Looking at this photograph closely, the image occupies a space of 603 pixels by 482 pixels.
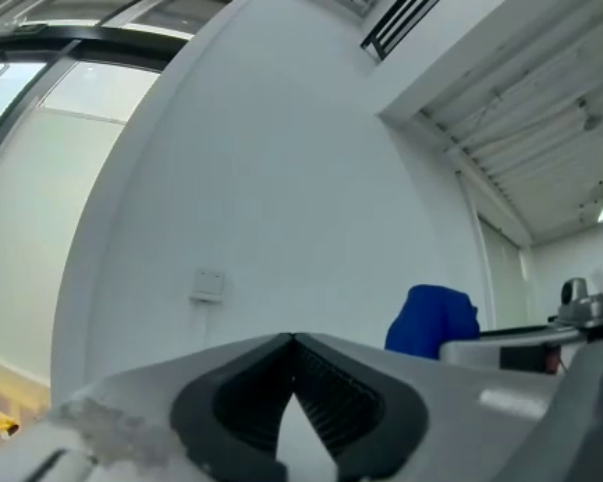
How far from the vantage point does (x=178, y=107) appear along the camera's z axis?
571 millimetres

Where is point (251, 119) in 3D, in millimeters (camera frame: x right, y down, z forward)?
(-187, -464, 708)

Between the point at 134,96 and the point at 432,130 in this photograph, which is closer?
the point at 134,96

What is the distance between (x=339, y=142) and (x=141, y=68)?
4.352 feet

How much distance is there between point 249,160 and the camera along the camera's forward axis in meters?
0.659

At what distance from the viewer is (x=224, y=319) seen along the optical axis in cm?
50.3

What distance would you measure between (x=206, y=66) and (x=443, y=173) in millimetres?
1812

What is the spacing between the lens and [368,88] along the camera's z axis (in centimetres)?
128.9

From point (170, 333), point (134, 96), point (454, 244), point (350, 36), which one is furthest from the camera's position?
point (350, 36)

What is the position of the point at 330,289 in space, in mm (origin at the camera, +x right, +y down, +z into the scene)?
(96, 157, 679)

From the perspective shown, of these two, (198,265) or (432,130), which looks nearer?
(198,265)

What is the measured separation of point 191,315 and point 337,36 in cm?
238.5

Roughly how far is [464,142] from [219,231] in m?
2.253

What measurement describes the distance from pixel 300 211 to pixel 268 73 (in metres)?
0.738

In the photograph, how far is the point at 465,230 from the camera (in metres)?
1.451

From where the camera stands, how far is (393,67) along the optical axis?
1072 millimetres

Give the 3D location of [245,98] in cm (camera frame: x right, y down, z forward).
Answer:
(-22.0, -57.8, 72.1)

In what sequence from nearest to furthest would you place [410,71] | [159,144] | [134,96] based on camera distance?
[159,144]
[134,96]
[410,71]

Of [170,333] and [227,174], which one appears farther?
[227,174]

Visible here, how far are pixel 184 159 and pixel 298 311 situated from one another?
57.0 cm

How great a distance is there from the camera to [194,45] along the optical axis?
0.661 meters

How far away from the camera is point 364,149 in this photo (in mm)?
1004

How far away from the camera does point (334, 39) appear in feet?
4.567
